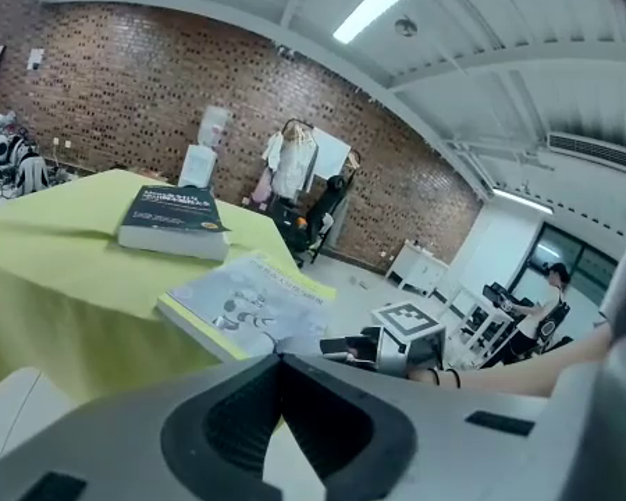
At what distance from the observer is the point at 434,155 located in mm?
3455

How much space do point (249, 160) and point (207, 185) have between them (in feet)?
2.09

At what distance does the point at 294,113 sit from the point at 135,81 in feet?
6.78

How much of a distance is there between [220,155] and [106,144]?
60.89 inches

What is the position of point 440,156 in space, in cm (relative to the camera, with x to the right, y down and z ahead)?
(237.3, -169.6, 350.7)

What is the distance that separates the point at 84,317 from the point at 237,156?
8.897 ft

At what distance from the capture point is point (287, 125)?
2153 millimetres

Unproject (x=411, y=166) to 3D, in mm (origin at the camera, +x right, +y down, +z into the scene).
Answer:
(1690, -1412, 3381)

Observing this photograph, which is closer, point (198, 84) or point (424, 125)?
point (198, 84)

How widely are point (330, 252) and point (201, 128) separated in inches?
101.68

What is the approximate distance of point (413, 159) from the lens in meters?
3.35

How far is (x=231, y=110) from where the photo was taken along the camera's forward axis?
2180 millimetres

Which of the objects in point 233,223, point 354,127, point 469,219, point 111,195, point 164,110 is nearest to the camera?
point 111,195

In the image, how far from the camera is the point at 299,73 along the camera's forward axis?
2257mm

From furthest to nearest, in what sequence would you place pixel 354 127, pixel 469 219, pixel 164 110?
pixel 469 219 > pixel 354 127 > pixel 164 110

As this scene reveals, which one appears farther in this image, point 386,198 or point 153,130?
point 386,198

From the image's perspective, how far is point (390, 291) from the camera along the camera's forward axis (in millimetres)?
3447

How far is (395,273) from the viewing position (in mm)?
4064

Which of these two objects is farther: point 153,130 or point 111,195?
point 153,130

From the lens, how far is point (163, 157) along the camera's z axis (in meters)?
2.09

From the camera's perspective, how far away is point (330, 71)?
7.781 feet

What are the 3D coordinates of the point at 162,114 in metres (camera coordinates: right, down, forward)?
(-1.754, -1.687, 1.878)

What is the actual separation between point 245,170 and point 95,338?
2.72m
